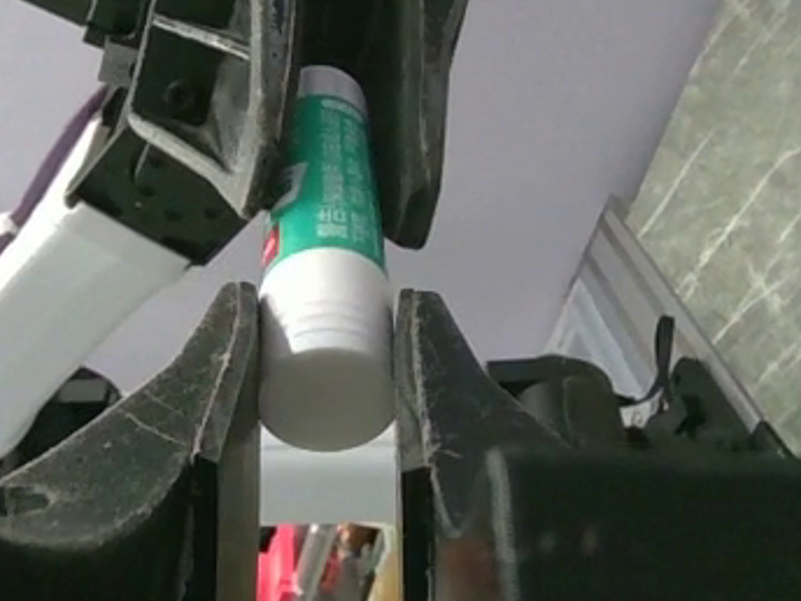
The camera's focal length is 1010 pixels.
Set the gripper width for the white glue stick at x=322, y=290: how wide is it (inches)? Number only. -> 0.7
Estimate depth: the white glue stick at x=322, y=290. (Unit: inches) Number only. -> 5.4
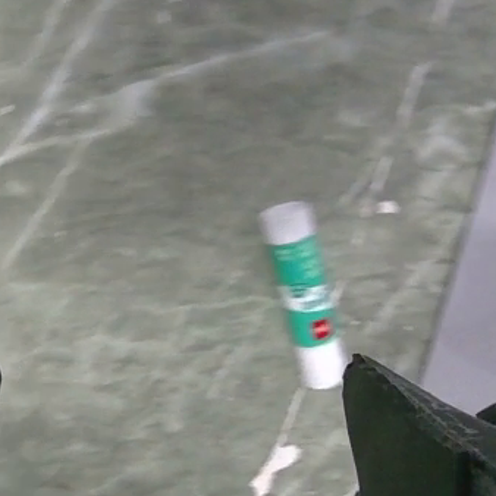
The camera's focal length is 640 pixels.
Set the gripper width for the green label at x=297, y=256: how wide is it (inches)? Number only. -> 0.8
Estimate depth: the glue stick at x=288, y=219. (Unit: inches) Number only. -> 10.0
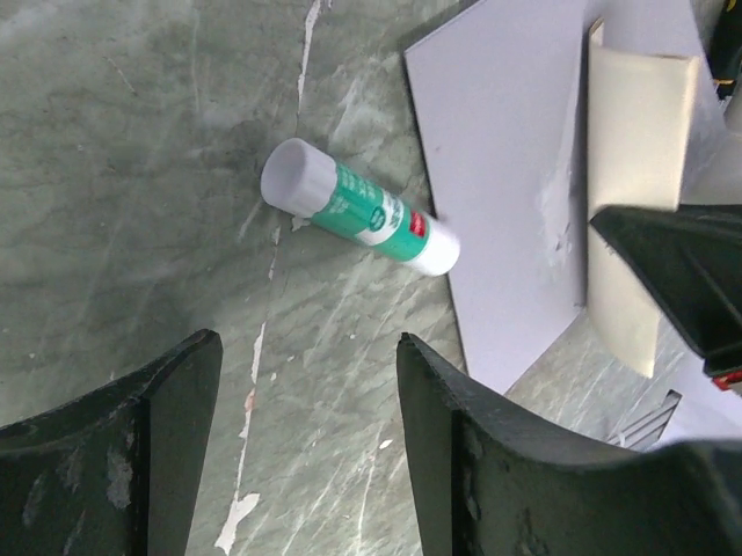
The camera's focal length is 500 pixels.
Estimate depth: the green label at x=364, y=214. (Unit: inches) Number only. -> 5.9
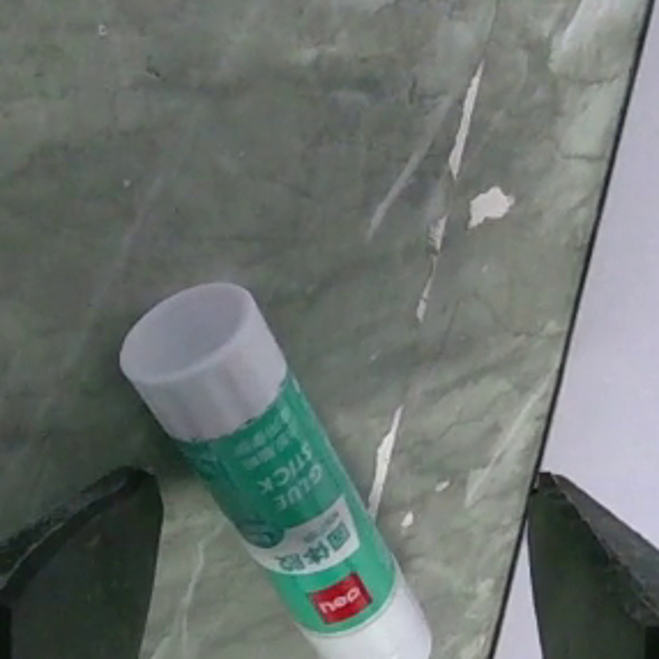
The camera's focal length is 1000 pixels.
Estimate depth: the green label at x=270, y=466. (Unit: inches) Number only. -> 5.6
